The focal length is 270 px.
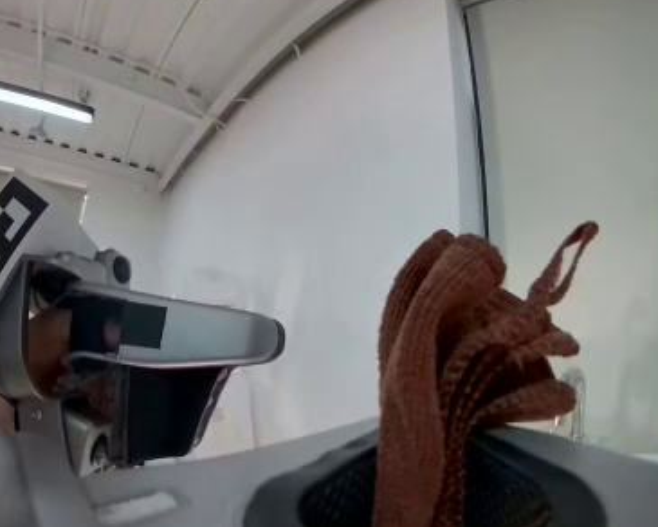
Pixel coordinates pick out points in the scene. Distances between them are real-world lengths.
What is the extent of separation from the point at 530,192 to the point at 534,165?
0.299ft

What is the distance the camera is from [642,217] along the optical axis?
0.382 metres

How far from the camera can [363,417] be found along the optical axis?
0.773 metres

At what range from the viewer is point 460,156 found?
68.7 cm

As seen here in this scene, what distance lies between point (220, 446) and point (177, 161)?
10.130ft

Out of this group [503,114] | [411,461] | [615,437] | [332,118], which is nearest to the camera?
[411,461]

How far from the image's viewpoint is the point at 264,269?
4.415 ft

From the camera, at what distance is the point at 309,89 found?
1416 millimetres

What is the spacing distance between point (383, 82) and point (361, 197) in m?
0.505

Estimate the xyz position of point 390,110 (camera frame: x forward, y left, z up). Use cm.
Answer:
(90.7, -19.1, 55.2)

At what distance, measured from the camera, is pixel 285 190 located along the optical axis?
1.329 m

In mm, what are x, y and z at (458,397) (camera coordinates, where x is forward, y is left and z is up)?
(73, -39, -43)

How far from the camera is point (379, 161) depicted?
89.6 cm

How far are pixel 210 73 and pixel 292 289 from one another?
2076 mm

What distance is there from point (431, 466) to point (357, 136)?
3.603ft

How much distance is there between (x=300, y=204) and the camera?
1208 millimetres

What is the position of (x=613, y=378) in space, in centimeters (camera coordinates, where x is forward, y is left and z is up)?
(37.8, -65.9, -27.6)

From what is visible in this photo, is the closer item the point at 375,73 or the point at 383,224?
the point at 383,224

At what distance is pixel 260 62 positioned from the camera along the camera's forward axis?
1738 mm

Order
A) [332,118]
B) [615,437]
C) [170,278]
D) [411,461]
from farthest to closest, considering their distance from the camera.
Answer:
[170,278] > [332,118] > [615,437] > [411,461]

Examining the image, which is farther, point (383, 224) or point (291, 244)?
point (291, 244)

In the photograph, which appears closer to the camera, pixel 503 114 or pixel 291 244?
pixel 503 114

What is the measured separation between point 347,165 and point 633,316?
103.9 cm
